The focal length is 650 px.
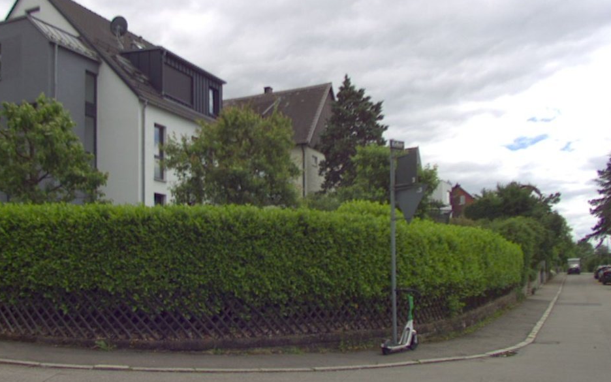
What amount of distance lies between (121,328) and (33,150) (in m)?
6.20

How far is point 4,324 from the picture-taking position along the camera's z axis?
421 inches

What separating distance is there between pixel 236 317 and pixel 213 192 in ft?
19.5

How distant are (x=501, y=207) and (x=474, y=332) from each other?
50024 mm

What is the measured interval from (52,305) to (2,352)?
1.17 metres

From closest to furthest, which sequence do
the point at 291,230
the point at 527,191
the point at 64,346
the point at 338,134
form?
the point at 64,346 → the point at 291,230 → the point at 338,134 → the point at 527,191

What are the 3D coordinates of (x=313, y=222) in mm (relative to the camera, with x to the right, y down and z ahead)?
(126, 577, 12275)

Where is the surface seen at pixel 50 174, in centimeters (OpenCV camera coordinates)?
(-609, -42, 1495)

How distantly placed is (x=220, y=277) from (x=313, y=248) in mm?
2003

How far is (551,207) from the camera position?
66.6 metres

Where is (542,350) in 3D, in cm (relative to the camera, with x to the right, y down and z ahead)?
(490, 329, 1440)

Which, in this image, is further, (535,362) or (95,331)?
(535,362)

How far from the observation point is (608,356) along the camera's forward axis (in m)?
13.5

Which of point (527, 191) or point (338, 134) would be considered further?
point (527, 191)

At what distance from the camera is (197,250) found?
1104cm

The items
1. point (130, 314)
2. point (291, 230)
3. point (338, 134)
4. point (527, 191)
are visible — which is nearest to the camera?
point (130, 314)

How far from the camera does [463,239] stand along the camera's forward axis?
55.2 ft

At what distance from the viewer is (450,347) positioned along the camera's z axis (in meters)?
14.0

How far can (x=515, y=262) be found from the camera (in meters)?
27.7

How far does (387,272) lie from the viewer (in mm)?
13314

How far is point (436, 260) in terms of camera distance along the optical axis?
585 inches

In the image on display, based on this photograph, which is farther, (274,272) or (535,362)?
(535,362)

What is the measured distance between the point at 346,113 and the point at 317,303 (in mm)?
28270
